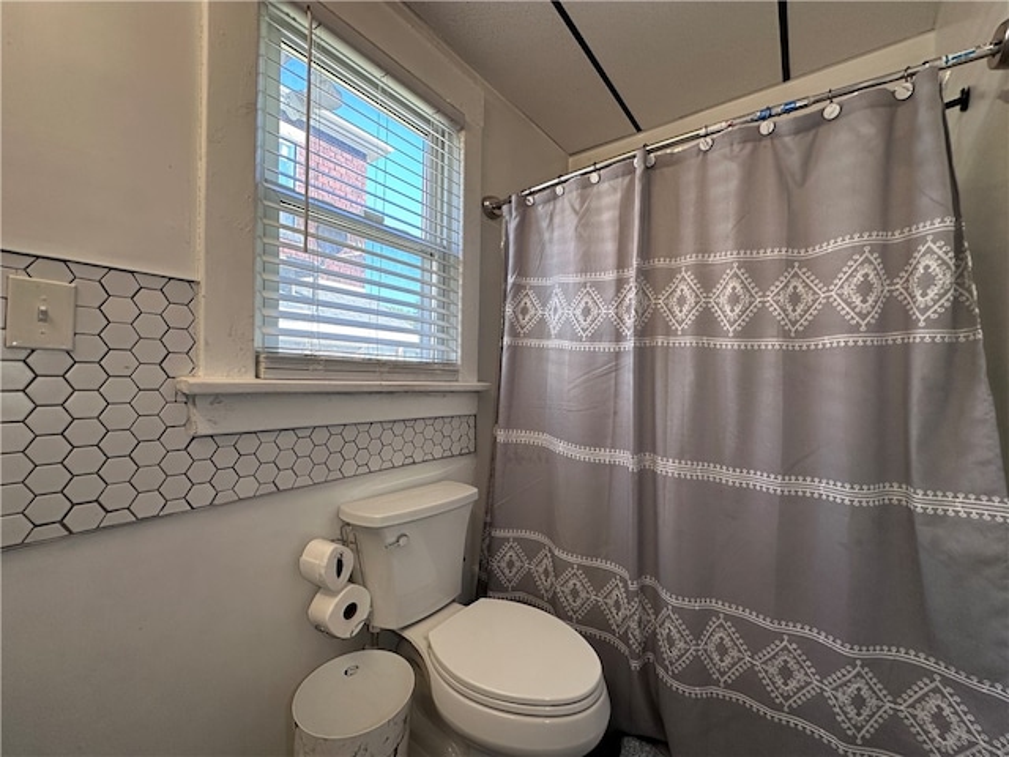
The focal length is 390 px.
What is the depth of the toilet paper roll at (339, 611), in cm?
95.7
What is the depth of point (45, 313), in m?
0.64
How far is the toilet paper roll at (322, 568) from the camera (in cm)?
94.2
